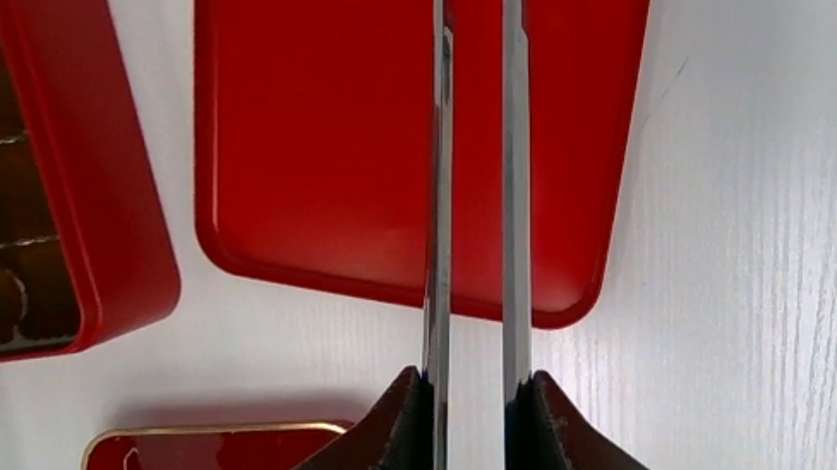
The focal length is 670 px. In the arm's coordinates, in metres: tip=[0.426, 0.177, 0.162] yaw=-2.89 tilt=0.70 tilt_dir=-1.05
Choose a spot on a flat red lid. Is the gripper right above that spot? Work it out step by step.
Flat red lid: at (335, 98)
Spot straight below the gripper: (556, 279)
Offset right in the image ≈ -0.097 m
Offset up in the image ≈ 0.074 m
Image right, in the arm's axes = (cos(yaw), sin(yaw)) = (cos(-2.89), sin(-2.89)) = (-0.969, -0.249)
Image up, in the arm's axes = (-sin(yaw), cos(yaw)) = (0.249, -0.969)
Move = offset right · image right + offset up · image up = -0.097 · (-0.969, -0.249) + 0.074 · (0.249, -0.969) = (0.112, -0.048) m
Goal = tip + move = (0.426, 0.177) + (0.112, -0.048) = (0.538, 0.129) m
Length of the move = √(0.112² + (-0.048)²) = 0.122 m
Lined up (within 0.02 m)? 0.122 ≥ 0.02, so no
